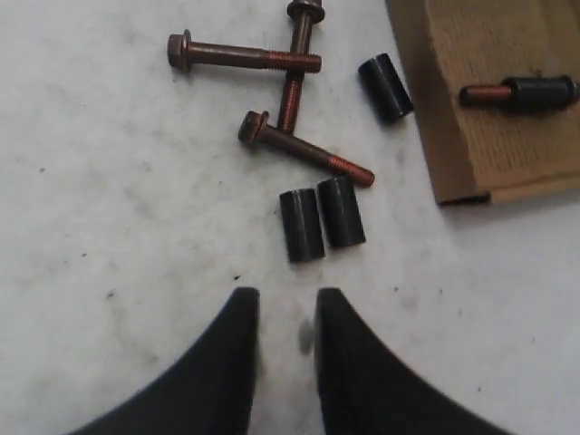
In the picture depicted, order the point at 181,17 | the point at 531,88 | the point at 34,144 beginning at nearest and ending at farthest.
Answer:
the point at 34,144
the point at 181,17
the point at 531,88

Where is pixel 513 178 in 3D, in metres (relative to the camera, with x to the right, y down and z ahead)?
(0.128, -0.011, 0.257)

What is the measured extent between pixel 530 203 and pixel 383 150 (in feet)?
0.313

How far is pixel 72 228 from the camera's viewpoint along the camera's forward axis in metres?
0.198

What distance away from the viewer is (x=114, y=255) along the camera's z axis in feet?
0.658

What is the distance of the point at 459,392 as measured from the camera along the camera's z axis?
231mm

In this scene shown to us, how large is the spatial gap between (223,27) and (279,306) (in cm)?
14.5

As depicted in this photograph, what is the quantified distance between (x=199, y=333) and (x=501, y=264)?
0.549 feet

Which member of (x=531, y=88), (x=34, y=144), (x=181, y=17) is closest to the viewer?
(x=34, y=144)

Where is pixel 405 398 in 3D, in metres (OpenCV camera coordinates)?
(0.018, 0.031, 0.070)

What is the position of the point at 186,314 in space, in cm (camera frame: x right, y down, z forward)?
(-4.8, 5.3, 20.4)

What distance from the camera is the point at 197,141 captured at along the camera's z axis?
21.8 centimetres

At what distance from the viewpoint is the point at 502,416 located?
235 mm

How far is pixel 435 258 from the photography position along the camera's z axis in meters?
0.240

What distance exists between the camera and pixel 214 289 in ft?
0.685

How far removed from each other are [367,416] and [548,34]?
0.298 m

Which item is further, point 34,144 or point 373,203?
point 373,203

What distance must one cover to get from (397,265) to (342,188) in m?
0.053

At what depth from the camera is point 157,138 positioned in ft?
0.701

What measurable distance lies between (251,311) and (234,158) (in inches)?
5.11

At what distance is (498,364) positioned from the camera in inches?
9.42

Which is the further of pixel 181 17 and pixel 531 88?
pixel 531 88

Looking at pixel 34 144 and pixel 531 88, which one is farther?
pixel 531 88
